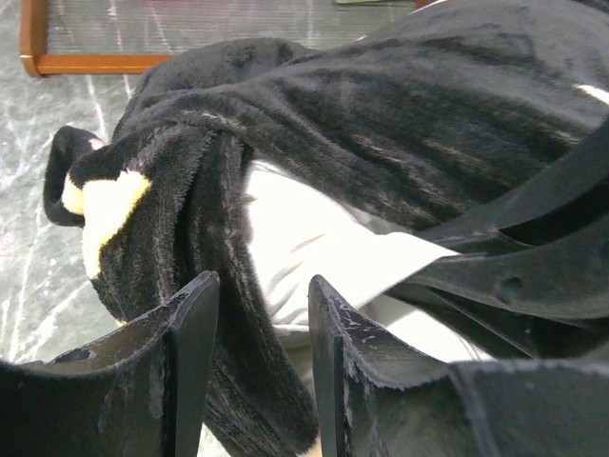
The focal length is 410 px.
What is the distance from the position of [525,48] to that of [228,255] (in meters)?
0.17

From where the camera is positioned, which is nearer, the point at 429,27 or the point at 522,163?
the point at 522,163

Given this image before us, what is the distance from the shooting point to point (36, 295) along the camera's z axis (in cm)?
38.0

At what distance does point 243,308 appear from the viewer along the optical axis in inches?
6.24

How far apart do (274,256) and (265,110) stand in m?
0.06

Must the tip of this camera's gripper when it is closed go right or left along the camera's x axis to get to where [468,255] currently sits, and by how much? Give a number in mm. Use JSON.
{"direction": "right", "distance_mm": 72}

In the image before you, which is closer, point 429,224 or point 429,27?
point 429,224

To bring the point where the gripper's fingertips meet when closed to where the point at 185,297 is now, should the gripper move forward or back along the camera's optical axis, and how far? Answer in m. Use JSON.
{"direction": "back", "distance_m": 0.038}

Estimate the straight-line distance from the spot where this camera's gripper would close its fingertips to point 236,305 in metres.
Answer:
0.02

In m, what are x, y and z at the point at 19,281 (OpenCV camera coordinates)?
(-0.278, 0.051, 0.380)

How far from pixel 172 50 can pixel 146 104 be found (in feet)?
1.07

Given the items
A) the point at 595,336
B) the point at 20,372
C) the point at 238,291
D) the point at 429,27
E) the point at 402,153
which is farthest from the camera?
the point at 429,27

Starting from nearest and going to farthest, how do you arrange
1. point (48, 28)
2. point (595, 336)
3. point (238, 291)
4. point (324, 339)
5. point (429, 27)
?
point (324, 339), point (595, 336), point (238, 291), point (429, 27), point (48, 28)

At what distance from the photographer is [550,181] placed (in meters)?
0.12

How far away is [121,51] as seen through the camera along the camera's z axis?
464 millimetres

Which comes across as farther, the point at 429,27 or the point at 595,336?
the point at 429,27

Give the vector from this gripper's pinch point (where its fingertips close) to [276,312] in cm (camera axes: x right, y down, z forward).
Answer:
(0.4, 1.6, 1.7)

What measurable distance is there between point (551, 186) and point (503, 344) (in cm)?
7.0

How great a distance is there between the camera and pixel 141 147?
16.6 cm

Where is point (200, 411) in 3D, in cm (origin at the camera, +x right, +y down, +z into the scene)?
(-2.8, 5.0, 10.9)

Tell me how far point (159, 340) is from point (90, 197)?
11.5 cm

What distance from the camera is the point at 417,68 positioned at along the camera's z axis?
0.19 metres

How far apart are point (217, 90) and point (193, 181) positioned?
0.155 ft

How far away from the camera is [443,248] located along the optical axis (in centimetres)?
15.6

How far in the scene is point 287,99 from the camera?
0.629ft

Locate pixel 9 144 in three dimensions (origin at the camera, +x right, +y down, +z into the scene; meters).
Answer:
(-0.312, -0.089, 0.412)

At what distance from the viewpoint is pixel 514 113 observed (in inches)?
6.84
